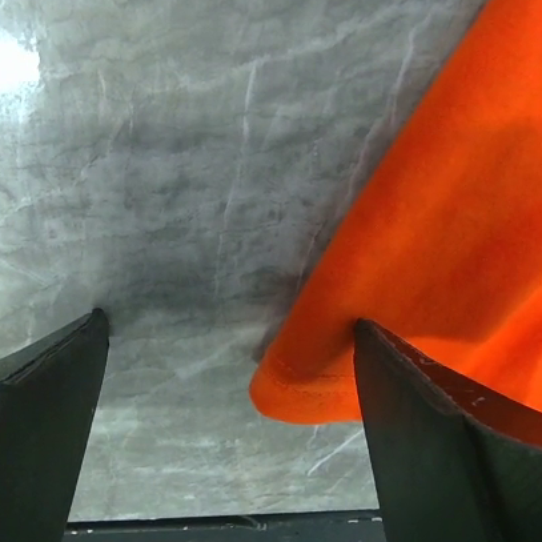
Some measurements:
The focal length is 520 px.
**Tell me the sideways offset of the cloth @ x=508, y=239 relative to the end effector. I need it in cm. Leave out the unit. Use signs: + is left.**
-7.2

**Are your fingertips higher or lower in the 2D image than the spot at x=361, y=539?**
higher

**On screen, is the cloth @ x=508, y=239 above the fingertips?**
yes

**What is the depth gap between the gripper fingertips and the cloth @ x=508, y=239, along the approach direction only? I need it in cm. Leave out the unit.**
1.0

